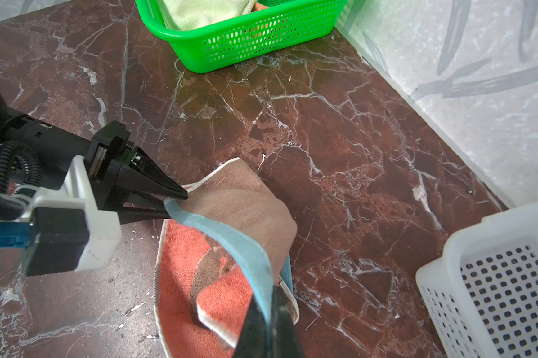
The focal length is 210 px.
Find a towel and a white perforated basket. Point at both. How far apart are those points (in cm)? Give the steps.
Towel: at (193, 9), depth ≈ 34.7 cm
White perforated basket: at (495, 289), depth ≈ 26.9 cm
Offset in the image plane ≈ 57.3 cm
Depth offset = 34.7 − 26.9 = 7.8 cm
Straight-line distance = √(offset in the image plane² + depth offset²) = √(57.3² + 7.8²) = 57.8 cm
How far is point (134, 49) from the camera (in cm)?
40.2
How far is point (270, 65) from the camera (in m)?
0.399
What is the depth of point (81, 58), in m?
0.389
